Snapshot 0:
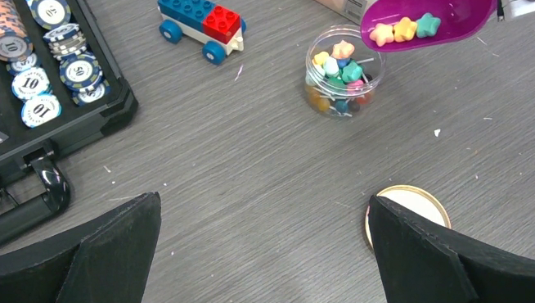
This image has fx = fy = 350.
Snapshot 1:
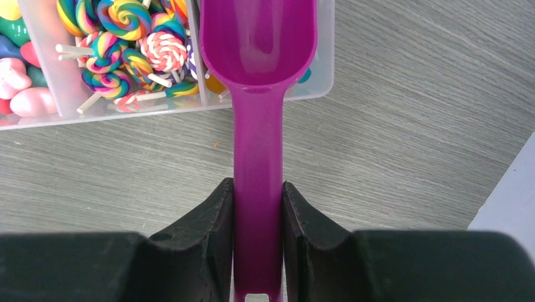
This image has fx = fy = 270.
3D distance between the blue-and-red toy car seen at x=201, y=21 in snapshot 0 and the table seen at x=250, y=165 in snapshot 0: 172 mm
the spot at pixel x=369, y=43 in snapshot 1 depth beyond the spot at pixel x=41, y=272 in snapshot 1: 175 mm
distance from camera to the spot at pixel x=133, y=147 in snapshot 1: 202 mm
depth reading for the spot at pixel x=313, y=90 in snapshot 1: 164 mm
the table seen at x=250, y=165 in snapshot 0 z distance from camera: 385 mm
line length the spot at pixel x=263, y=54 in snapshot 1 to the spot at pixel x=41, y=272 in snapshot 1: 121 mm
